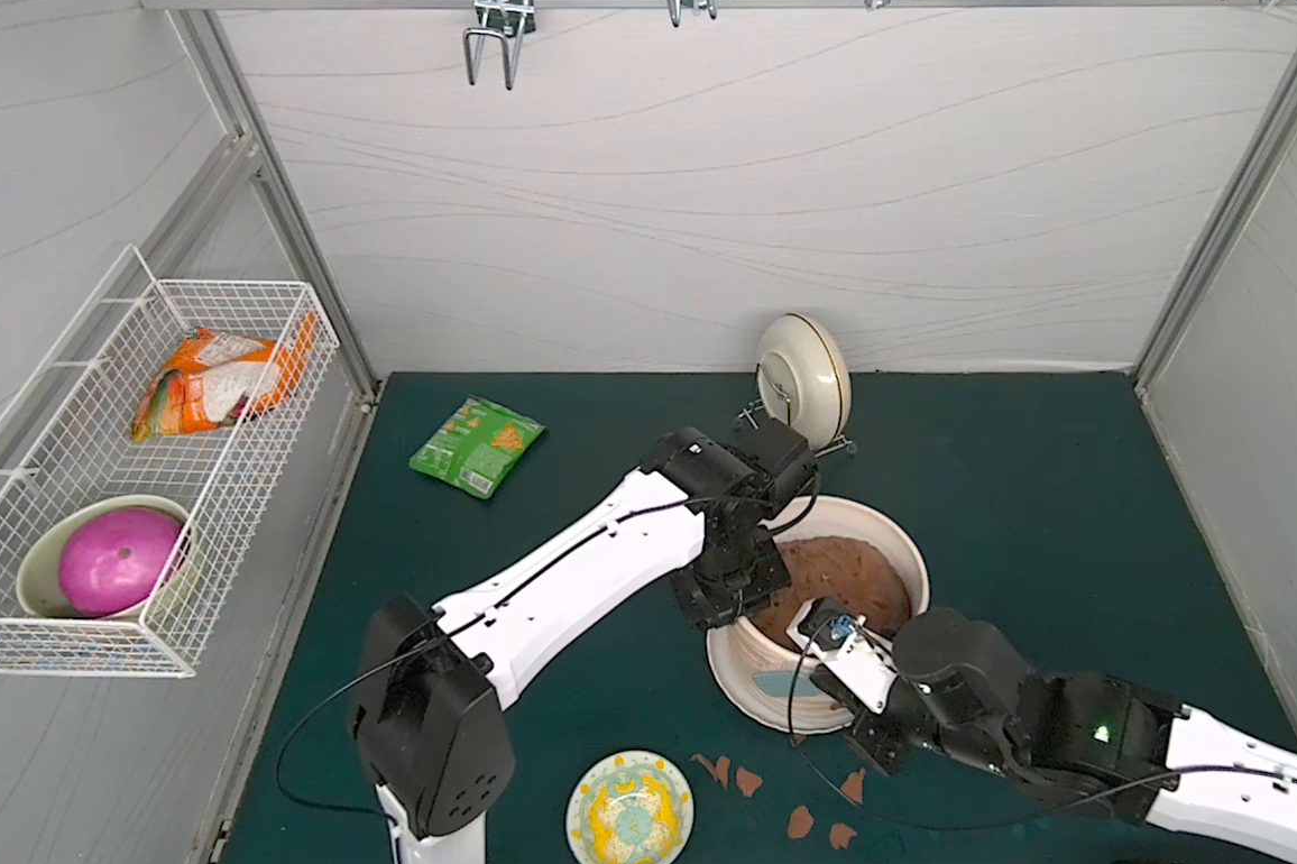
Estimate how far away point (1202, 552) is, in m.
1.056
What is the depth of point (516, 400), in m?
1.189
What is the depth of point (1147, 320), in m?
1.205
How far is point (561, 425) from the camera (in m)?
1.164
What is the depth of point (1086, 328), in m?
1.206
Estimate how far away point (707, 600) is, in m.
0.722
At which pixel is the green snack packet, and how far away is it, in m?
(479, 443), 1.120 m
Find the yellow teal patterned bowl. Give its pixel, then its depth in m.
(629, 814), 0.827 m
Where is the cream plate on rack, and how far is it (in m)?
(801, 374), 1.011 m
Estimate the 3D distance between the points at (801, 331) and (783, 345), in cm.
2.9
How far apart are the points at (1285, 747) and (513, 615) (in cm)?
46.6
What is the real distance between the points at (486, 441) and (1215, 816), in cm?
92.1
